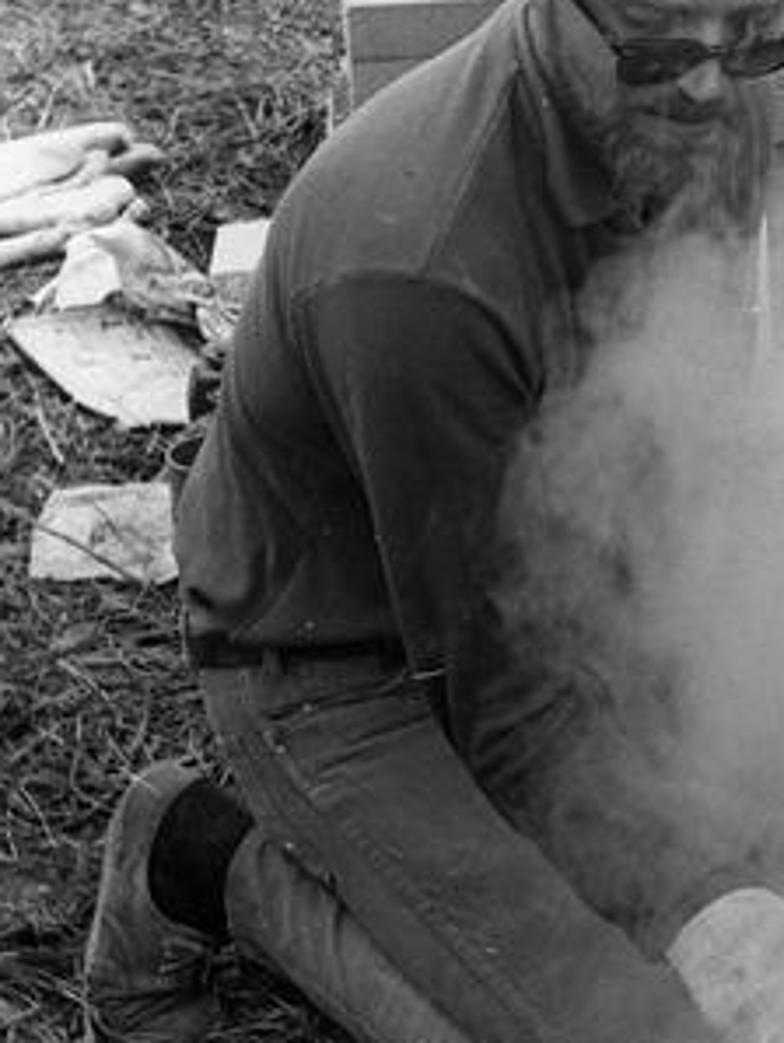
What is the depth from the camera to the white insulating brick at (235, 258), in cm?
427.0
